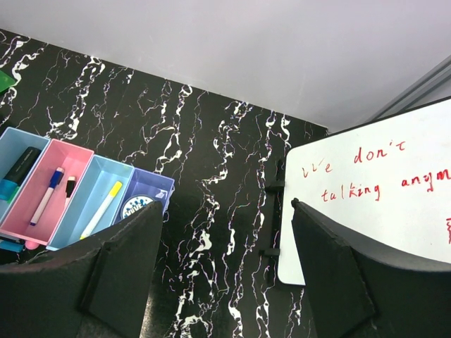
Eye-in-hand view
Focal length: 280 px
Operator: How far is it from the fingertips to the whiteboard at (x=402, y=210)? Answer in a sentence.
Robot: The whiteboard at (x=402, y=210) lies roughly 37.3 centimeters from the fingertips.
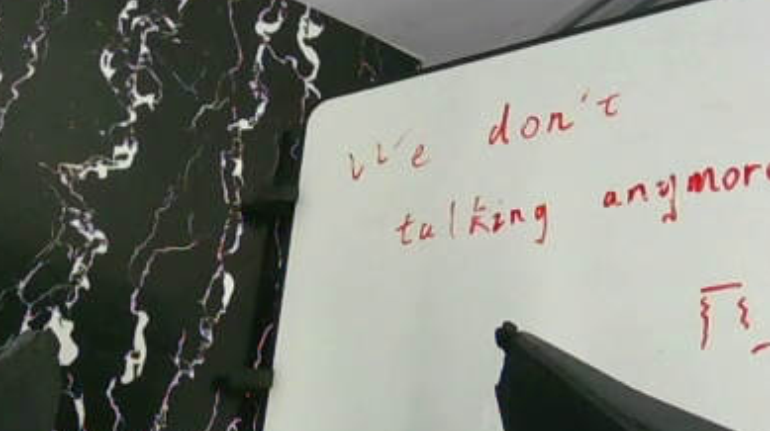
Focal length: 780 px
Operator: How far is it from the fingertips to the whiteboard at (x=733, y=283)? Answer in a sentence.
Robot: The whiteboard at (x=733, y=283) lies roughly 34.4 centimeters from the fingertips.
